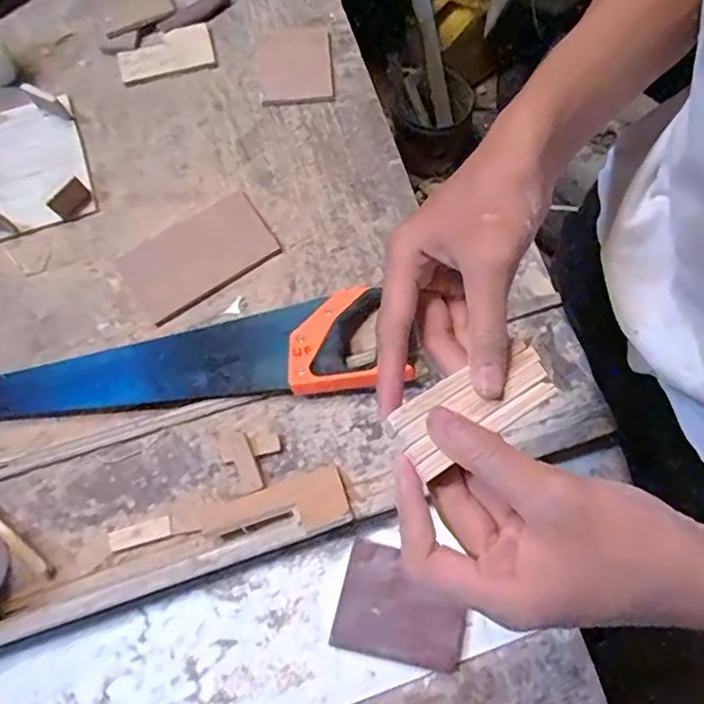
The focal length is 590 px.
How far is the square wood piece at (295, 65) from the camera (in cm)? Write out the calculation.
Edge pixels: (254, 66), (332, 66)
Actual size ~ 10.1 cm
Apparent size = 332 - 254 = 78 px
Distance from the camera = focal length * actual size / apparent size = 590 * 10.1 / 78 = 76.4 cm
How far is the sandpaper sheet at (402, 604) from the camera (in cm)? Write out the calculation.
Edge pixels: (340, 593), (466, 623)
Actual size ~ 11.8 cm
Apparent size = sqrt((466 - 340)**2 + (623 - 593)**2) = 130 px
Distance from the camera = focal length * actual size / apparent size = 590 * 11.8 / 130 = 53.6 cm
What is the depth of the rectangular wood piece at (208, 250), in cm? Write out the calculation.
Edge pixels: (131, 296), (262, 218)
Actual size ~ 17.0 cm
Apparent size = sqrt((262 - 131)**2 + (296 - 218)**2) = 152 px
Distance from the camera = focal length * actual size / apparent size = 590 * 17.0 / 152 = 66.0 cm
